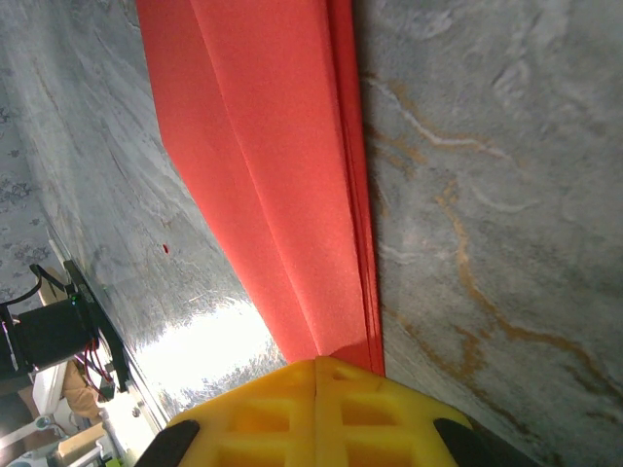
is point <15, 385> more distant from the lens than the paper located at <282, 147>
Yes
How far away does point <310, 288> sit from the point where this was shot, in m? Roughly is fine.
Approx. 0.09 metres
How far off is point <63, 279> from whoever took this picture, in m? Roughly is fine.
Approx. 0.60 metres
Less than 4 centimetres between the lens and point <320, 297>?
No
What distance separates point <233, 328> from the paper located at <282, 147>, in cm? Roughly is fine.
Approx. 8 centimetres
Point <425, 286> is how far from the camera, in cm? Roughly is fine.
Approx. 6 centimetres
